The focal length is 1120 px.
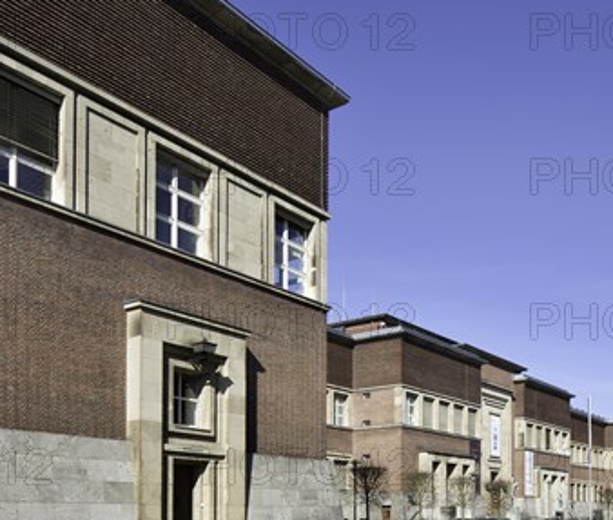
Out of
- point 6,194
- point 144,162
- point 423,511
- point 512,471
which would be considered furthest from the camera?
point 512,471

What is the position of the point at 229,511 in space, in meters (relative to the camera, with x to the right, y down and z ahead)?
(-1.86, 6.09, 27.74)

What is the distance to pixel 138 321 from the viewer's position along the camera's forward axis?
82.0ft

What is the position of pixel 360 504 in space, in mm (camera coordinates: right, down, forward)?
(2566, 11631, 54255)

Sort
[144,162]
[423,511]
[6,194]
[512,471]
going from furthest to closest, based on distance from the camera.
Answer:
1. [512,471]
2. [423,511]
3. [144,162]
4. [6,194]

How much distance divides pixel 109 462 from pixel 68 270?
4.15 meters

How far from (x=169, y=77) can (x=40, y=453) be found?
995cm

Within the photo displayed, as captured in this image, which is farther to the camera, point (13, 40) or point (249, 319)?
point (249, 319)

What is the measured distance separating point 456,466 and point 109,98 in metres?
41.4

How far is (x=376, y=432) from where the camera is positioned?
56.4 metres

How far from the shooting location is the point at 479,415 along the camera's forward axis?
221ft

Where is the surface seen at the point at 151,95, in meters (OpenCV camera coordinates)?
(-3.71, -3.95, 26.74)

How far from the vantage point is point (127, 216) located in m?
25.7

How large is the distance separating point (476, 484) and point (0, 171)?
43.5m

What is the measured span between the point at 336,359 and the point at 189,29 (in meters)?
30.8

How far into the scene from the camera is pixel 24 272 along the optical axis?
883 inches

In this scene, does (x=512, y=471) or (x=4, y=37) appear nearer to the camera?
(x=4, y=37)

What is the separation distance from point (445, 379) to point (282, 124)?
104ft

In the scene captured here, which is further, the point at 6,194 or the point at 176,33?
the point at 176,33

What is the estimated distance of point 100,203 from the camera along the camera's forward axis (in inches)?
980

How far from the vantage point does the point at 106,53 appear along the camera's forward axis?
25352mm

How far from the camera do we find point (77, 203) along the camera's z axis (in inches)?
948

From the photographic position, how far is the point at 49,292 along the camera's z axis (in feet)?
75.7
